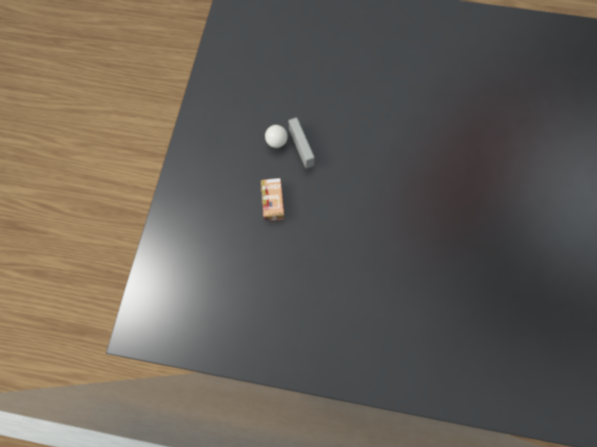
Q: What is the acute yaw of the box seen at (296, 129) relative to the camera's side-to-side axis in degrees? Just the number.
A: 69
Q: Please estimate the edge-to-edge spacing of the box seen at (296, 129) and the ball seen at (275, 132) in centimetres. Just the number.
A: 1
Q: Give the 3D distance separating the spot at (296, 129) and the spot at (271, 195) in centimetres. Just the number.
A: 14
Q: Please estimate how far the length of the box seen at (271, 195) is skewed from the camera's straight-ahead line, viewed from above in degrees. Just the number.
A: 5
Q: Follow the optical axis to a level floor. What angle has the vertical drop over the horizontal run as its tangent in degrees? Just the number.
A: 72
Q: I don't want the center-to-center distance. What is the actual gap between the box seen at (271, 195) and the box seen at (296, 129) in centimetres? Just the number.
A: 6
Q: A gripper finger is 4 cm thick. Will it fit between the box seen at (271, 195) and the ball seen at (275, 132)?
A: yes
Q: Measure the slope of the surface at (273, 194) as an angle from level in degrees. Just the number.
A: 0
